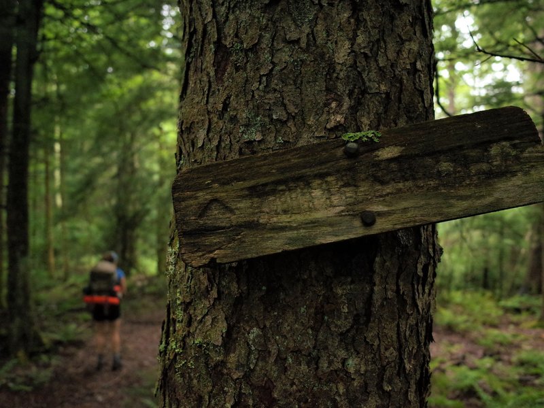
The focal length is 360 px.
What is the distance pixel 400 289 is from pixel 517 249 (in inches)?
533

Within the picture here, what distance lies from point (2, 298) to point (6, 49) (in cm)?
558

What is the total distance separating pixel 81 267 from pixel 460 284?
1595 centimetres

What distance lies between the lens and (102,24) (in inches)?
289

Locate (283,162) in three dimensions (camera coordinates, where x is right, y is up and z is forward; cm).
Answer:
(4, 13, 109)

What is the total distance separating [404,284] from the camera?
1.23 meters

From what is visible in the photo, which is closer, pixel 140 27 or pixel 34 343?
pixel 34 343

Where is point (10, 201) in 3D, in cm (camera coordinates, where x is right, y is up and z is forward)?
(-440, 4, 602)

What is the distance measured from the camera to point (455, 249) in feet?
36.7

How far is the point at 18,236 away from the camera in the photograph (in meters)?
6.01

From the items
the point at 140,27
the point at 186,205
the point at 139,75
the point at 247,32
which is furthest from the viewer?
the point at 139,75

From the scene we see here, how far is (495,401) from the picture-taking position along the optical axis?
4660 mm

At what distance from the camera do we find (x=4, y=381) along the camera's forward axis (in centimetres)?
532

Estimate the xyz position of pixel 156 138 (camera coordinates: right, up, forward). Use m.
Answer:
(-3.55, 2.02, 11.01)

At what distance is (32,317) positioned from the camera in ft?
20.6

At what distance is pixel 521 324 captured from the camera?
28.6 ft

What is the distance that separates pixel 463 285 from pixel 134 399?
10943 millimetres

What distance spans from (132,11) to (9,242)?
16.4ft

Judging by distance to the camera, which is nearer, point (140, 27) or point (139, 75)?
point (140, 27)

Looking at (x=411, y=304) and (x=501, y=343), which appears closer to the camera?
(x=411, y=304)

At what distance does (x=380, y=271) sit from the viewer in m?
1.20

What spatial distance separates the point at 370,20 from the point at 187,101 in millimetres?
755

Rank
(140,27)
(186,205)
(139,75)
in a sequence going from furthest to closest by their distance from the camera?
(139,75), (140,27), (186,205)
